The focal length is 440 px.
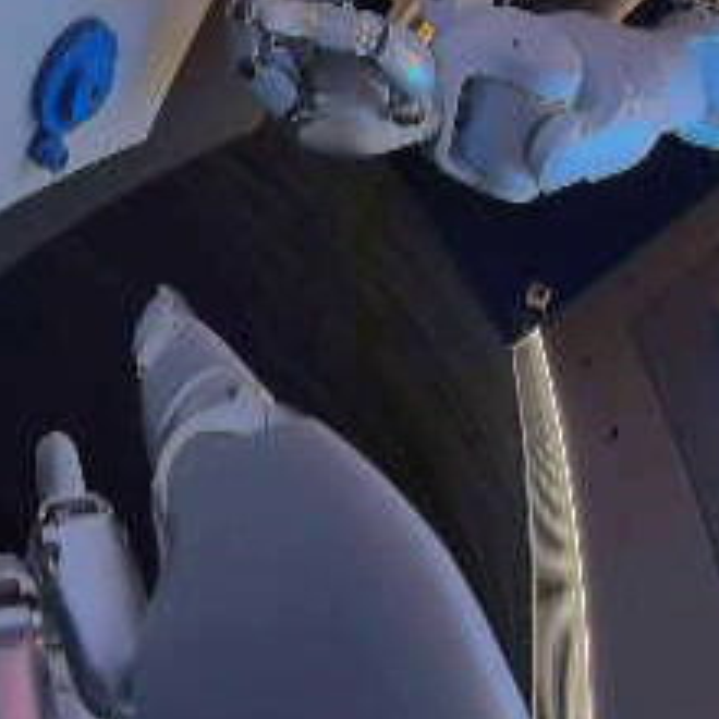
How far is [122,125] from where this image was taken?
32.7 cm

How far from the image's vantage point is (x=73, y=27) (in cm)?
18.6

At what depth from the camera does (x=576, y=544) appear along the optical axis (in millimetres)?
2016

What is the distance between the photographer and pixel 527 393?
2.880 meters

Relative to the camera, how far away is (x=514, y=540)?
2033 mm

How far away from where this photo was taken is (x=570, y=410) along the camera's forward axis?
2.541 metres

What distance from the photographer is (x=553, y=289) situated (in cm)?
301.9

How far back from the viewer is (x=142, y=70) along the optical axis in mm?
297

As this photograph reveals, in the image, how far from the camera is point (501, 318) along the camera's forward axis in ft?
10.284
